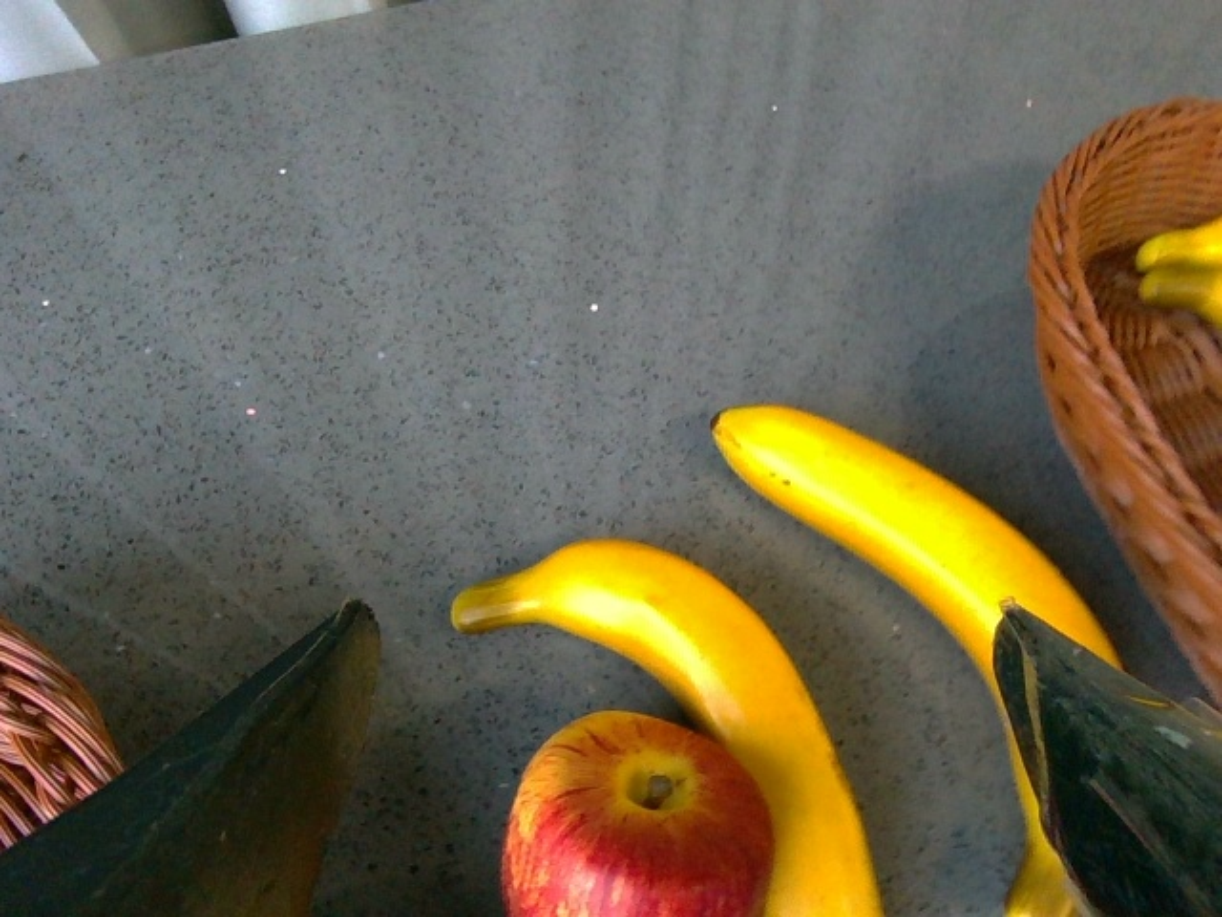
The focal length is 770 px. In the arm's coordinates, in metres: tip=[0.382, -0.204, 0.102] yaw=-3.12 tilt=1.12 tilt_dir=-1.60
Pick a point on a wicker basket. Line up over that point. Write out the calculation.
Wicker basket: at (1165, 447)
Spot straight below the gripper: (599, 785)
Error right in the image ≈ 0.171 m
Error up in the image ≈ 0.098 m
Image right, in the arm's axes = (cos(yaw), sin(yaw)) = (cos(-3.12), sin(-3.12)) = (-1.000, -0.022)
Image up, in the arm's axes = (-sin(yaw), cos(yaw)) = (0.022, -1.000)
Move = error right × image right + error up × image up = 0.171 × (-1.000, -0.022) + 0.098 × (0.022, -1.000) = (-0.169, -0.102) m
New position = tip + move = (0.382, -0.204) + (-0.169, -0.102) = (0.213, -0.306) m
Distance to move = √((-0.169)² + (-0.102)²) = 0.197 m
Lined up before the move (within 0.02 m)? 0.197 ≥ 0.02, so no
